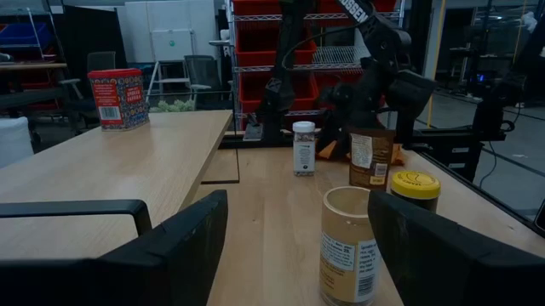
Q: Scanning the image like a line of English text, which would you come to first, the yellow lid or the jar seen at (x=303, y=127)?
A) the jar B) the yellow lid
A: A)
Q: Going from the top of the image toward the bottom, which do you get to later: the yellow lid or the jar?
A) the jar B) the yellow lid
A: B)
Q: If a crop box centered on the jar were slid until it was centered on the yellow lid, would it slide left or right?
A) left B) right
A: B)
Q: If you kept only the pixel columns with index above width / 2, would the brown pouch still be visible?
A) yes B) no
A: A)
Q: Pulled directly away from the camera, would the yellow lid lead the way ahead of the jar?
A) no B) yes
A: A)
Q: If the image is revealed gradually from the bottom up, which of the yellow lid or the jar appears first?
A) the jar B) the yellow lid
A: B)
